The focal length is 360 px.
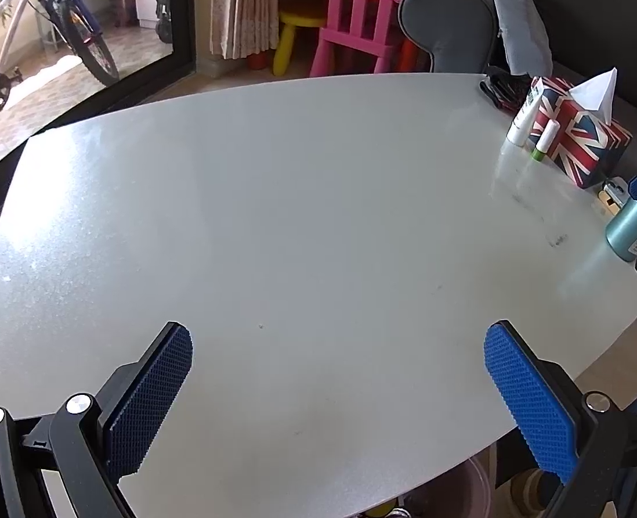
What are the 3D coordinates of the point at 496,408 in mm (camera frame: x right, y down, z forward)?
(139, 123, 242)

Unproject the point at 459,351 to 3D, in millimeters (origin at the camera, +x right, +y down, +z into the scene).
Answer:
(115, 78, 272)

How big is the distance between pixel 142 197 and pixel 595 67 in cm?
131.8

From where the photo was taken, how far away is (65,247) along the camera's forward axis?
298mm

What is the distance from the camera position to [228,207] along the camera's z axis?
13.57 inches

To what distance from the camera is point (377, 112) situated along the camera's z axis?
47.1 cm

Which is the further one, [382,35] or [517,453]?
[382,35]

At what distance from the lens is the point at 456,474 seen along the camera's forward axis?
1.531 ft

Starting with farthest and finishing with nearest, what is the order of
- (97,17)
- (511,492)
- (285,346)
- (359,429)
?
1. (97,17)
2. (511,492)
3. (285,346)
4. (359,429)

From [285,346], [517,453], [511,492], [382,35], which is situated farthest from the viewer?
[382,35]

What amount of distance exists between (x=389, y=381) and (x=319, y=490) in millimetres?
97

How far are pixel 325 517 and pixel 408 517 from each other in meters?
0.452

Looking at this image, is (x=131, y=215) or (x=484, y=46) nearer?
(x=131, y=215)

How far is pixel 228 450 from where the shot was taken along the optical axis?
0.217m

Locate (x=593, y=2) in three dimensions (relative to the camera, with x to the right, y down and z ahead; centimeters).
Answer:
(85.9, -78.9, 64.1)

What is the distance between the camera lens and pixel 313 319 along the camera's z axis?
0.282 meters

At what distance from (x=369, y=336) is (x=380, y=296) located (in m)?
0.039

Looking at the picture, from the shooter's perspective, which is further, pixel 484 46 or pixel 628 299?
pixel 484 46

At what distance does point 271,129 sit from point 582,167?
0.446 meters

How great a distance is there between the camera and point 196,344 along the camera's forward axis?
261mm

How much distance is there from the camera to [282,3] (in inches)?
47.03

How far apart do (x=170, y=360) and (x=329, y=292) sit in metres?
0.208

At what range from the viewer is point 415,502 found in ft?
1.765
